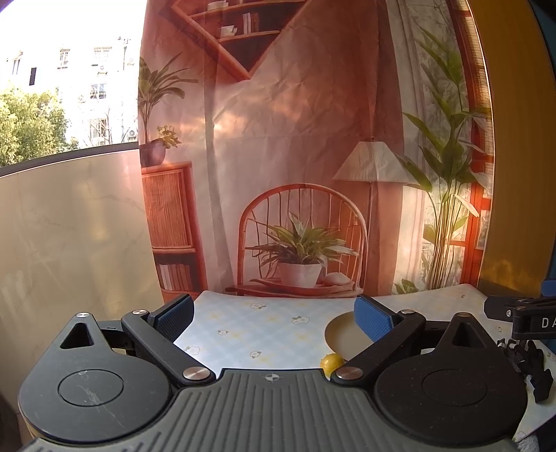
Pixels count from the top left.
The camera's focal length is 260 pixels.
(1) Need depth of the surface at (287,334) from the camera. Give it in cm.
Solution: ~57.8 cm
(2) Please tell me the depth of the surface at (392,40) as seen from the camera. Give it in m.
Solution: ~0.582 m
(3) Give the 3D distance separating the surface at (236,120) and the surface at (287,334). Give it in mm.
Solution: ~606 mm
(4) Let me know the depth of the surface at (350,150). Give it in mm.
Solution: ~707 mm
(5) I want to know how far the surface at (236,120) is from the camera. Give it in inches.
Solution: ~28.2 in
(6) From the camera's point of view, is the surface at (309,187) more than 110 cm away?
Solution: no
